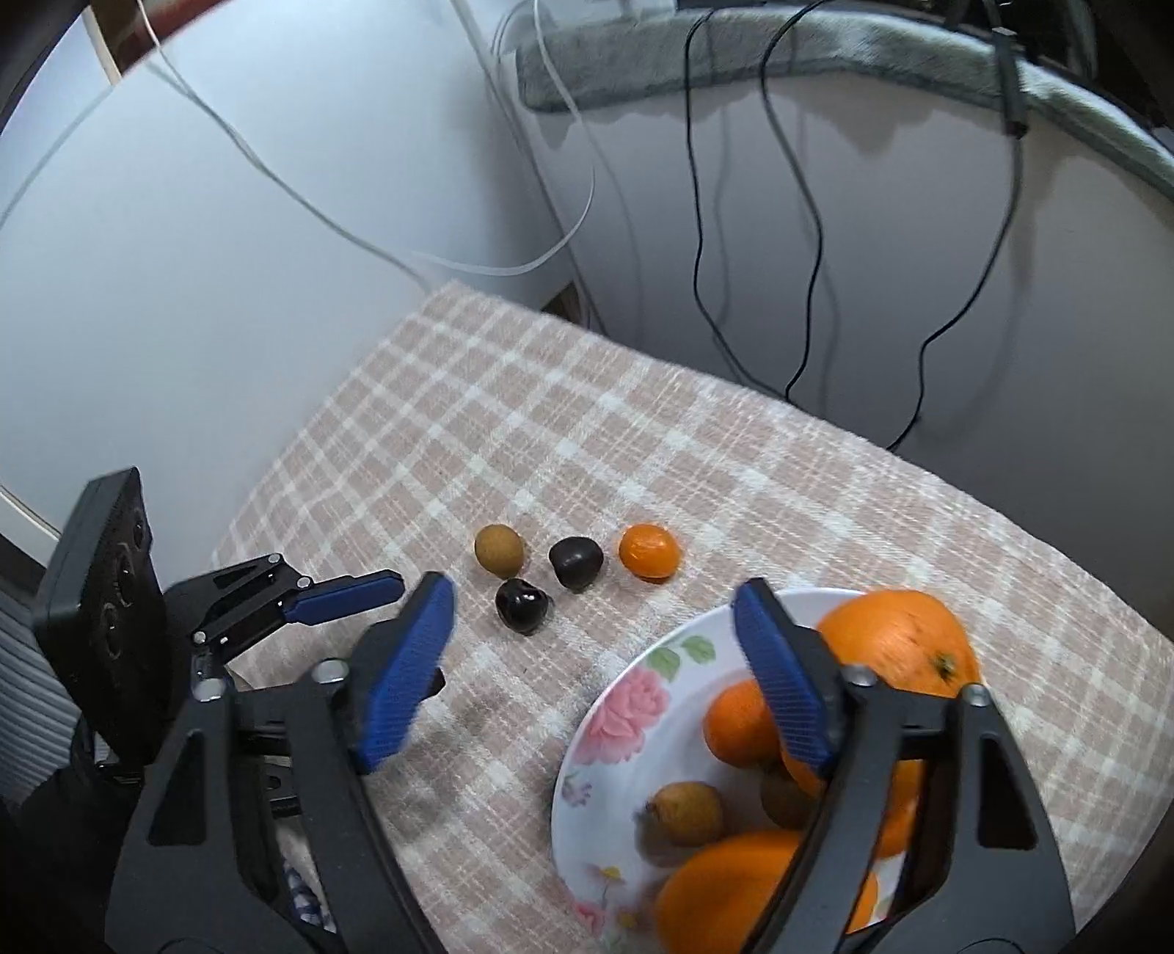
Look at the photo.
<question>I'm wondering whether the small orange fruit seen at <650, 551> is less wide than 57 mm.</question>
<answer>Yep</answer>
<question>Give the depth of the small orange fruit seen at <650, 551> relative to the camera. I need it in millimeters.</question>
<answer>196 mm</answer>
